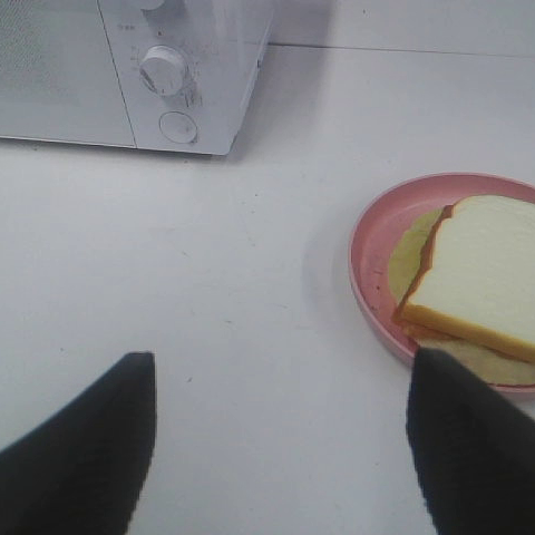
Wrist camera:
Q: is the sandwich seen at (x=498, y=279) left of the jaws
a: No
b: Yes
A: a
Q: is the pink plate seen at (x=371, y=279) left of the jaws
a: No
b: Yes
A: a
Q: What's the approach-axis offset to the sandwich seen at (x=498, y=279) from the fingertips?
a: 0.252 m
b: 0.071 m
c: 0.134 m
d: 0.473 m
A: a
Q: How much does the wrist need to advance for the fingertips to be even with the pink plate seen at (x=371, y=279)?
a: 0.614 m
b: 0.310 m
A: b
